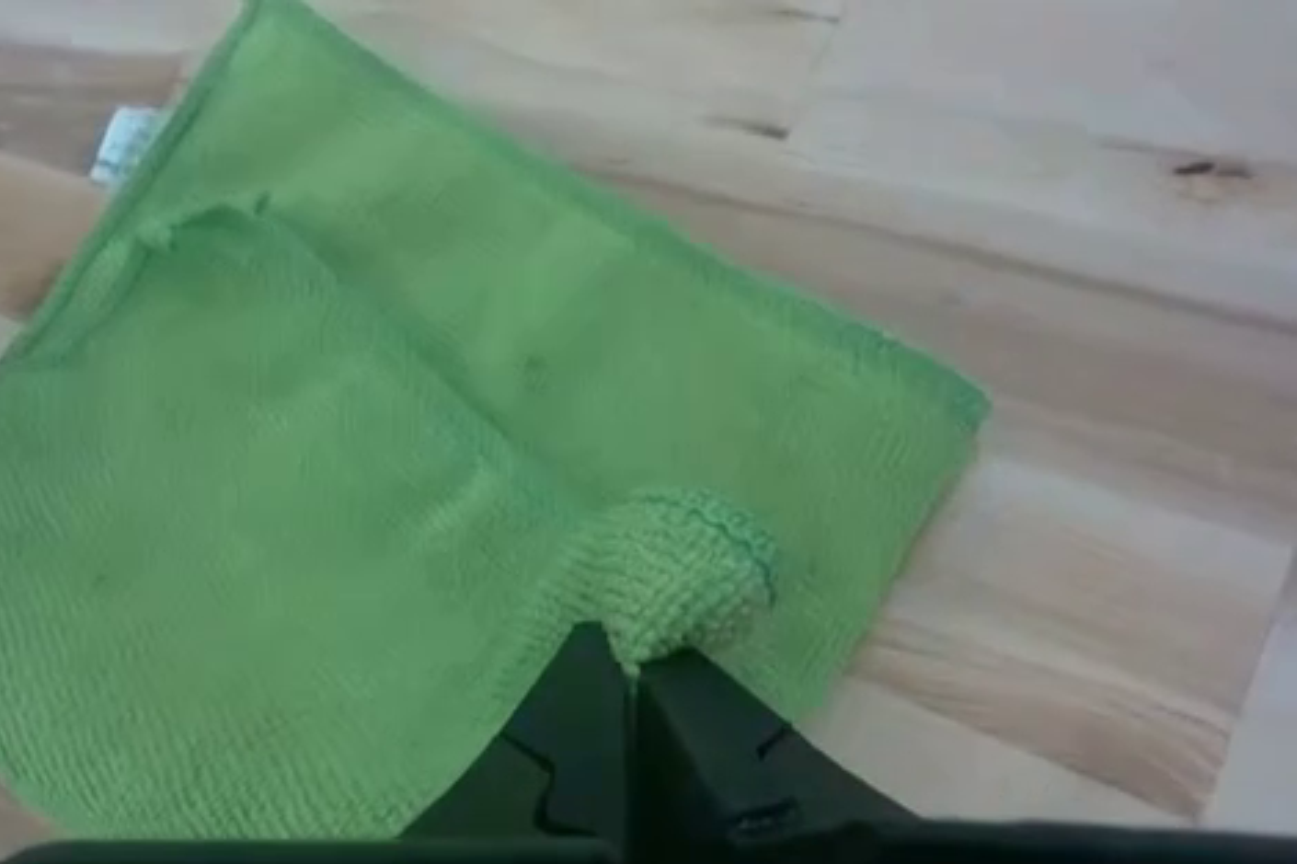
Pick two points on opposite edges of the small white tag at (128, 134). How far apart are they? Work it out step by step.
Real size ≈ 2.3 cm
Edge pixels: (105, 182), (142, 108)
Size in the image = √((142 - 105)² + (182 - 108)²) = 83 px
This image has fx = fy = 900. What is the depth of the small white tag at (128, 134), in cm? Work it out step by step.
Distance from the camera = focal length · real size / size in the image = 900 · 2.3 / 83 = 24.9 cm
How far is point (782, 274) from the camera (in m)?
0.170
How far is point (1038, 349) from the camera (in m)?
0.151
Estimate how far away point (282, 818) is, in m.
0.166
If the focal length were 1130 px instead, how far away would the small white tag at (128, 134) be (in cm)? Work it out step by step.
Distance from the camera = focal length · real size / size in the image = 1130 · 2.3 / 83 = 31.3 cm
